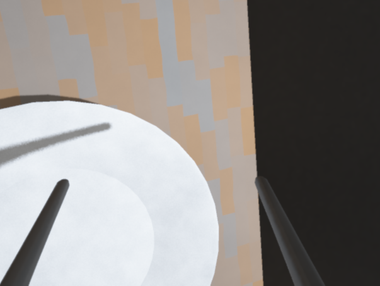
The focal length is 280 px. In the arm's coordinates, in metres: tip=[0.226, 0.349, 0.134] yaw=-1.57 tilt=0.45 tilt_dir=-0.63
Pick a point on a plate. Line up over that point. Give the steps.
Plate: at (104, 212)
Spot straight below the gripper: (133, 140)
Error right in the picture: about -0.022 m
Error up in the picture: about -0.056 m
Picture right, in the arm's axes = (cos(yaw), sin(yaw)) = (cos(-1.57), sin(-1.57)) = (0.001, -1.000)
Picture up, in the arm's axes = (-sin(yaw), cos(yaw)) = (1.000, 0.001)
Move = error right * picture right + error up * picture up = -0.022 * (0.001, -1.000) + (-0.056) * (1.000, 0.001) = (-0.056, 0.022) m
Target = tip + move = (0.226, 0.349) + (-0.056, 0.022) = (0.170, 0.371) m
Distance to move = sqrt((-0.056)^2 + 0.022^2) = 0.060 m
Lined up before the move (within 0.02 m)? 0.060 >= 0.02, so no
